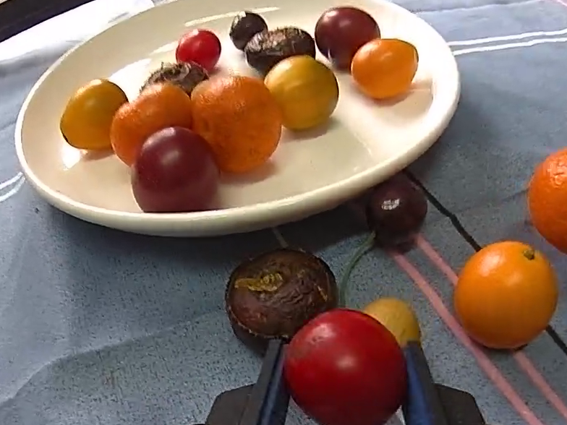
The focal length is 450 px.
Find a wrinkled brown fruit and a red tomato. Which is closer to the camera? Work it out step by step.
Wrinkled brown fruit: at (281, 295), depth ≈ 14.6 cm
Red tomato: at (346, 371), depth ≈ 9.8 cm
Compare the depths: 9.8 < 14.6
Closer: red tomato
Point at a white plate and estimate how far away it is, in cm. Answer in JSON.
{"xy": [234, 219], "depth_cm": 15.2}
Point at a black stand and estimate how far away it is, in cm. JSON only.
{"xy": [24, 4], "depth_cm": 29.8}
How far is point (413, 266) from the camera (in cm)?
18.3
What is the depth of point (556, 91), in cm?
27.7
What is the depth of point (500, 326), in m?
0.14
